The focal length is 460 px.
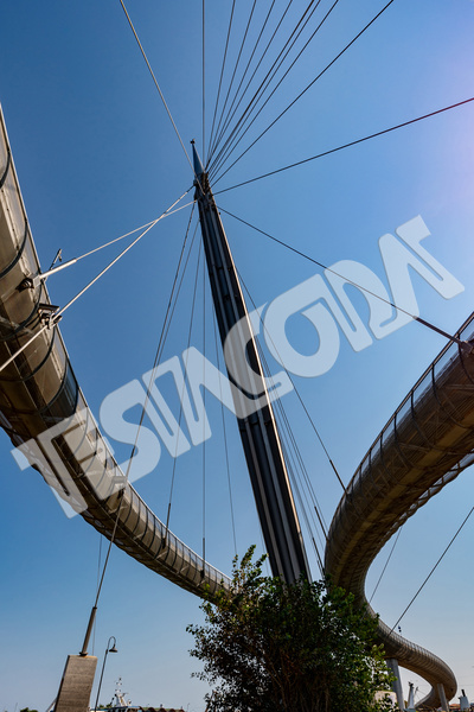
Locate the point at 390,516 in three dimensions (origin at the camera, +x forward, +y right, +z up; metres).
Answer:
(22.61, 7.53, -7.88)

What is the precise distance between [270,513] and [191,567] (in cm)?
1436

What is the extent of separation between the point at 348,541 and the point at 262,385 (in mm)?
12223

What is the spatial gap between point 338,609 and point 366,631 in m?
0.99

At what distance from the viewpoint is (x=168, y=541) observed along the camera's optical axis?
2648 cm

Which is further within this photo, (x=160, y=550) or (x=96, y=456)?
(x=160, y=550)

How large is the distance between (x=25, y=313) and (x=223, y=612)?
9.07 metres

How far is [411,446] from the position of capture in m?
17.3

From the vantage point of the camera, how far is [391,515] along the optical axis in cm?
2250

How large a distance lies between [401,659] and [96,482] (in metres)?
51.5

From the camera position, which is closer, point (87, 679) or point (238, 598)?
point (87, 679)

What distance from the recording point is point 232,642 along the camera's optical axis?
11734 millimetres

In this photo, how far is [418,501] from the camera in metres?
21.5

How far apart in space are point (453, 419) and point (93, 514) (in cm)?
1556

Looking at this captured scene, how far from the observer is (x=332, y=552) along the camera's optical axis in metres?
29.0

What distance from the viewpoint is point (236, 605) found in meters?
12.0

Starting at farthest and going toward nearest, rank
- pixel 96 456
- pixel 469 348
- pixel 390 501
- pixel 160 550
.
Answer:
pixel 160 550 > pixel 390 501 > pixel 96 456 > pixel 469 348

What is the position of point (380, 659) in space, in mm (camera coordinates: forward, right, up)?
(13008, 4064, -8546)

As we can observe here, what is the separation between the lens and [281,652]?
1105cm

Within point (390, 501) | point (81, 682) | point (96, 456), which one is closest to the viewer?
point (81, 682)

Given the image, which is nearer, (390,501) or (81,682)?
(81,682)

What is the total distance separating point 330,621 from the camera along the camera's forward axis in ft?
39.8

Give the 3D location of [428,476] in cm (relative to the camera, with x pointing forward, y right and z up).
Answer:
(1908, 792, -498)
